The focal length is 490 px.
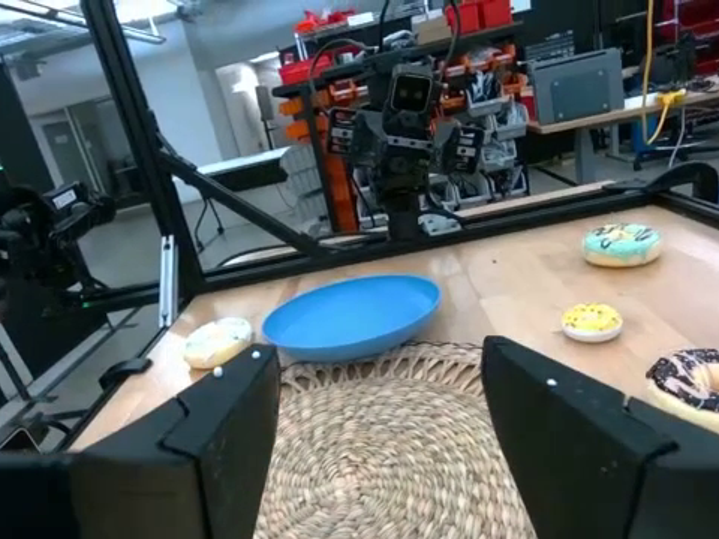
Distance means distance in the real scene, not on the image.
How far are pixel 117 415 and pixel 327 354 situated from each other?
8.69 inches

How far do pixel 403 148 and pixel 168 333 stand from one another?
0.39 meters

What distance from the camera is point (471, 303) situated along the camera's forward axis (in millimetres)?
546

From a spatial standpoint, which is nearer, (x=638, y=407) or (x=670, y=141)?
(x=638, y=407)

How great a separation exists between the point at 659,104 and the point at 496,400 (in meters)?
2.40

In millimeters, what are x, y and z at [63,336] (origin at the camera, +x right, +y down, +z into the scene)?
(-1461, 329, 2309)

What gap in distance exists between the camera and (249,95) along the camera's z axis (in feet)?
14.92

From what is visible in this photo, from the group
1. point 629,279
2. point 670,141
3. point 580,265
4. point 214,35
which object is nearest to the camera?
point 629,279

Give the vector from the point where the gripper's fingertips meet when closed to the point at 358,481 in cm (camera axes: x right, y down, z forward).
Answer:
(-0.6, 11.6, 19.8)

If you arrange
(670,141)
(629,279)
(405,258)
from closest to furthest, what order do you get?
(629,279) < (405,258) < (670,141)

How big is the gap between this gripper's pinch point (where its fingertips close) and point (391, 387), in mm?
313

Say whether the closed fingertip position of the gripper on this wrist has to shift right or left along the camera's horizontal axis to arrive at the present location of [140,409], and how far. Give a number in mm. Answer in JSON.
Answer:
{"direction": "left", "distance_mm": 222}

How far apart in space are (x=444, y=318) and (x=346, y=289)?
132mm

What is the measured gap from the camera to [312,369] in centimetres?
46.9

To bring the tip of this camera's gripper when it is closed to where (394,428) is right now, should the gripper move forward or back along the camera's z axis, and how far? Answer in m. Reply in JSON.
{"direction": "forward", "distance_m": 0.242}

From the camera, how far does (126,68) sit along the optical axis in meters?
0.69

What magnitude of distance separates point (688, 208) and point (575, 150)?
2.00 m

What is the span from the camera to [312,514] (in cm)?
28.9

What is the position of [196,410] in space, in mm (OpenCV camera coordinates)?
(-23, 20, 67)

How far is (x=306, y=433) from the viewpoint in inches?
14.73

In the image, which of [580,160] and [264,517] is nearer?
[264,517]

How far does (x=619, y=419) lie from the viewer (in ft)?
0.23

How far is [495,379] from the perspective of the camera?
100mm

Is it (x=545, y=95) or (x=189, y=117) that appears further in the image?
(x=189, y=117)

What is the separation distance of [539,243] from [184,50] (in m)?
4.69

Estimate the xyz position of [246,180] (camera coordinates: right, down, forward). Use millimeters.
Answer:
(-598, -468, 2532)

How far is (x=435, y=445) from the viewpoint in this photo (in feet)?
1.08
